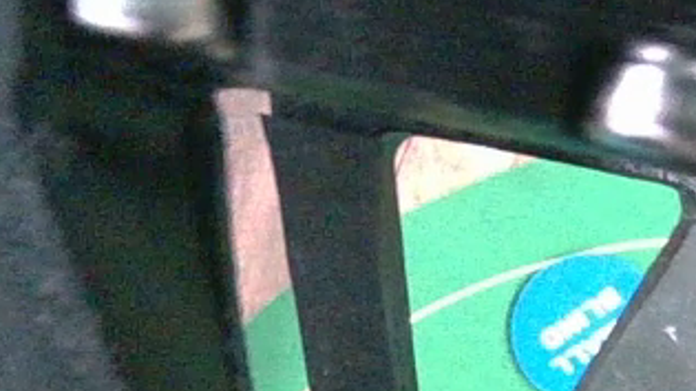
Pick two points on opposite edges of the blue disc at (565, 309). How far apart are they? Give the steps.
Actual span ≈ 4.5 cm
Opposite edges: (524, 376), (599, 256)
Span in the image = √((599 - 524)² + (376 - 256)²) = 142 px
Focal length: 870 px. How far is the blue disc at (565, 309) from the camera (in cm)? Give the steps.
Distance = focal length × actual span / span in the image = 870 × 4.5 / 142 = 27.6 cm
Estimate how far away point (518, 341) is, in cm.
28.2
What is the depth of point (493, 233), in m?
0.295
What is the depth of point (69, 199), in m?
0.037
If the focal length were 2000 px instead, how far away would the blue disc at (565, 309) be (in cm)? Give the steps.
Distance = focal length × actual span / span in the image = 2000 × 4.5 / 142 = 63.4 cm
